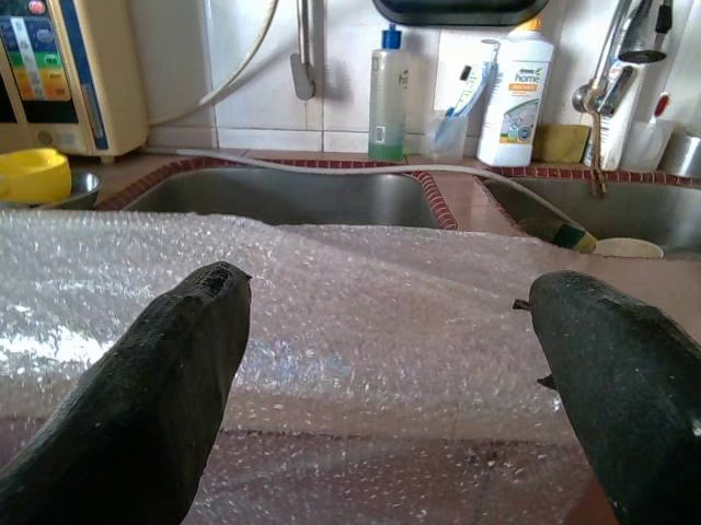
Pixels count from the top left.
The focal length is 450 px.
Question: The bubble wrap near (372, 316) — depth, in mm?
Answer: 294

Question: Out of the point at (492, 105) and the point at (526, 464), which one is the farther away?
Answer: point at (492, 105)

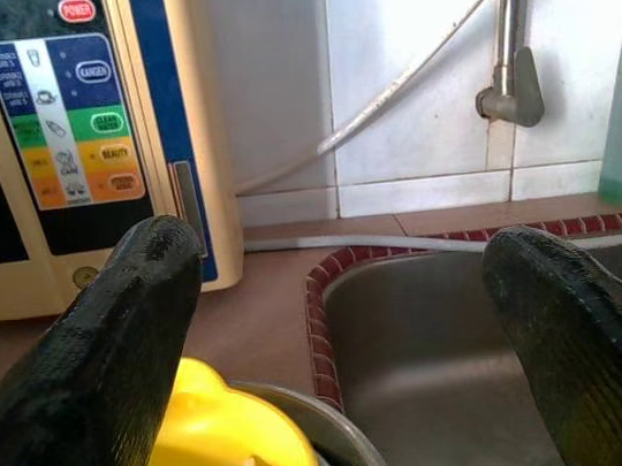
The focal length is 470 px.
Question: The round metal bowl near (333, 458) — depth, in mm?
Answer: 199

Question: Out of the point at (432, 0) and the point at (146, 92), which one is the farther away?
Answer: point at (432, 0)

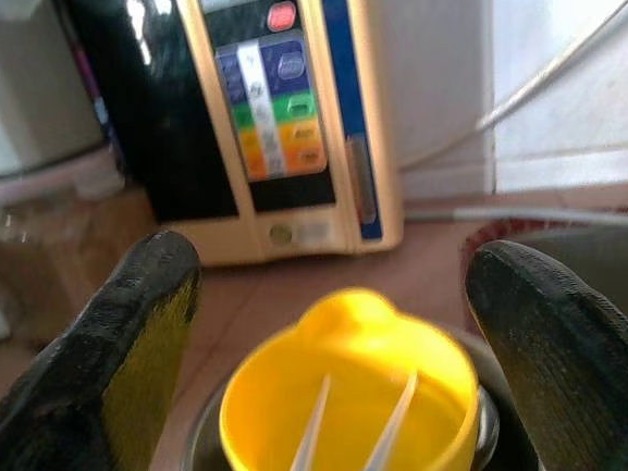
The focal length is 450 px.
Question: The point at (10, 49) — depth, in mm?
Answer: 296

Question: Out of the point at (154, 348) and the point at (66, 283), which one is the farther away?
Answer: point at (66, 283)

